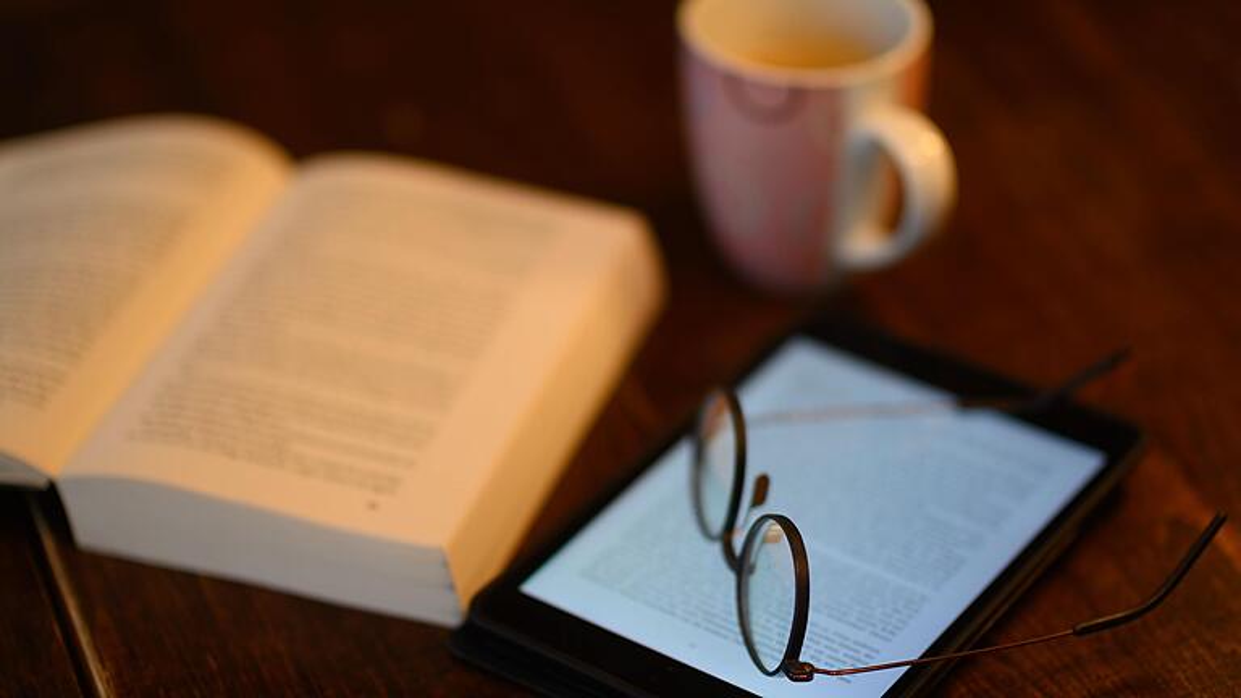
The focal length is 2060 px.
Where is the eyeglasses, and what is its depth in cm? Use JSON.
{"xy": [784, 542], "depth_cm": 53.5}
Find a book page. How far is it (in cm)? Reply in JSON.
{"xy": [367, 349], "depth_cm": 63.9}
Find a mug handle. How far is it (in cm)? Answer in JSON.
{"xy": [915, 183], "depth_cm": 63.4}
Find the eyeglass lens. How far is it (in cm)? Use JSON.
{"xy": [768, 595], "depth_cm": 54.1}
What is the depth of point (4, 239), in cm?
69.1
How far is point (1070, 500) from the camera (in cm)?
58.1
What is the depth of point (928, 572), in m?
0.566
